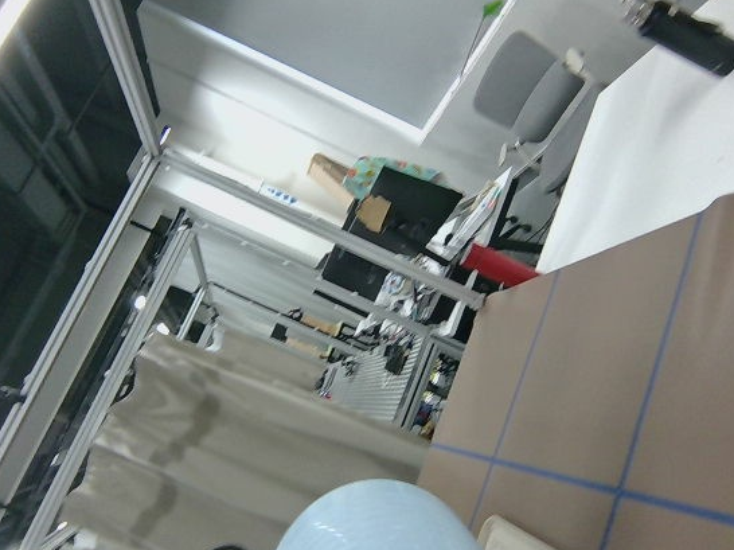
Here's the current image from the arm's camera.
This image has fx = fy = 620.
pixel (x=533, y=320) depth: 4.2 feet.
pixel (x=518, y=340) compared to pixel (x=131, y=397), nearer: Pixel (x=518, y=340).
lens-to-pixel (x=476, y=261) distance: 4.9 feet.
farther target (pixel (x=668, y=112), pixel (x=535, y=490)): Pixel (x=668, y=112).
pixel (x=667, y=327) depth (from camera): 2.7 feet.
